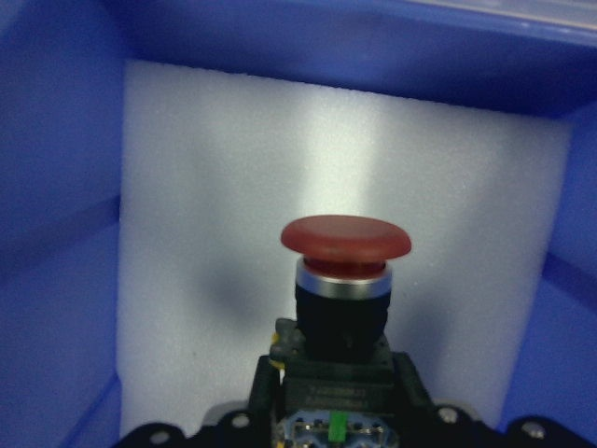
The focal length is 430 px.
(1) What translation, sideways and vertical only, points the jaws at the red button seen at (345, 238)?
1) right 0.2 centimetres, then down 5.6 centimetres
2) right 0.2 centimetres, then up 5.6 centimetres
Solution: 2
(2) Where along the depth axis is the red button seen at (345, 238), counting from the camera?
1) 13.0 centimetres
2) 6.9 centimetres
Solution: 1
